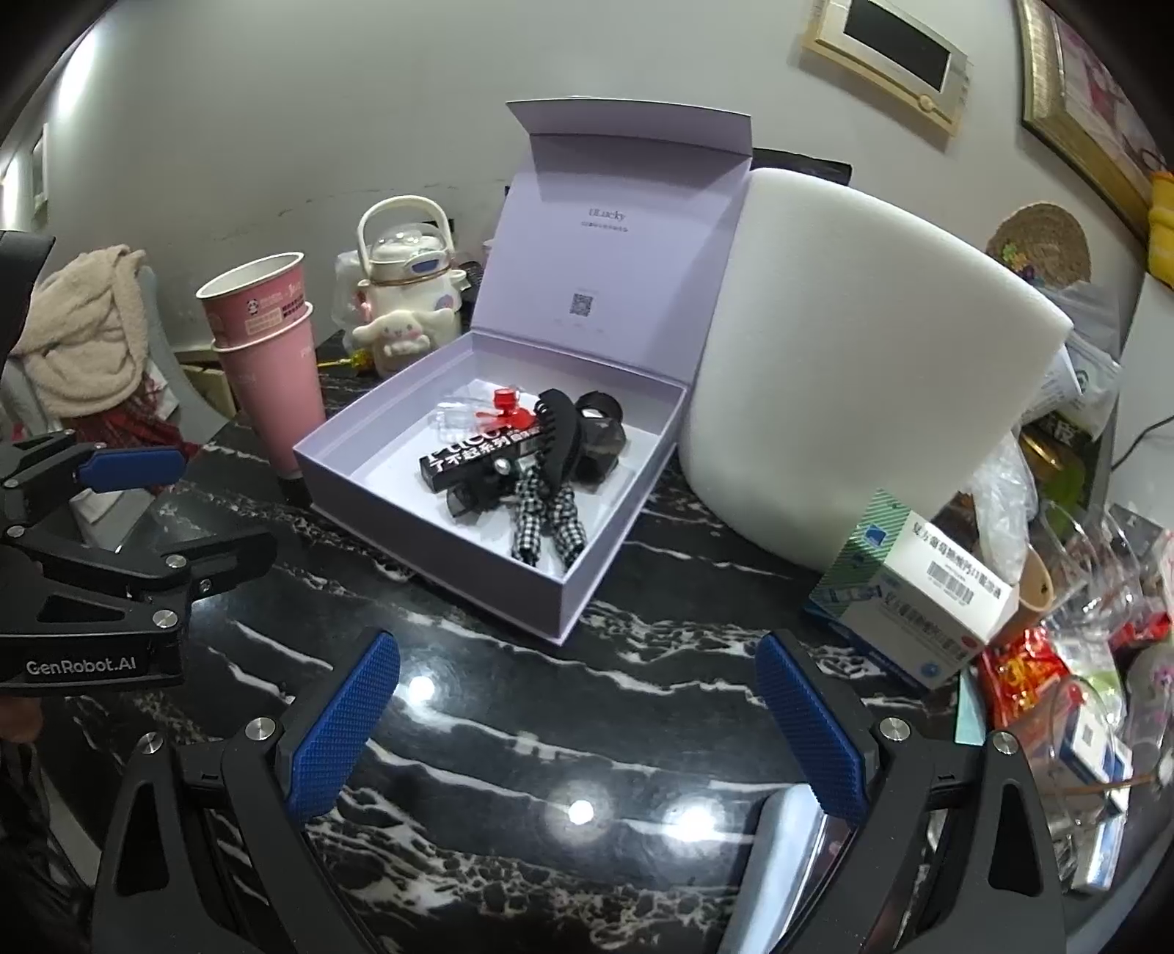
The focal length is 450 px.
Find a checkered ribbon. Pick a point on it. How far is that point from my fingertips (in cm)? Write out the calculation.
Where the fingertips would meet: at (582, 625), depth ≈ 12.9 cm
Checkered ribbon: at (540, 511), depth ≈ 29.6 cm
Ahead = object depth − fingertip depth = 29.6 − 12.9 = 16.7 cm
Right of the fingertips ≈ -2.6 cm
Down from the fingertips ≈ -3.0 cm
Distance = √(ahead² + right² + down²) = √(16.7² + (-2.6)² + (-3.0)²) = 17.2 cm
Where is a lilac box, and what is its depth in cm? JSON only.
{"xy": [621, 210], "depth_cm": 33.8}
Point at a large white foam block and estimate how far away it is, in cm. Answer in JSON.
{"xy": [874, 352], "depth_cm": 19.5}
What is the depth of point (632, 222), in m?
0.337
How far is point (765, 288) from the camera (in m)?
0.249
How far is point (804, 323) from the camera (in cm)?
22.5
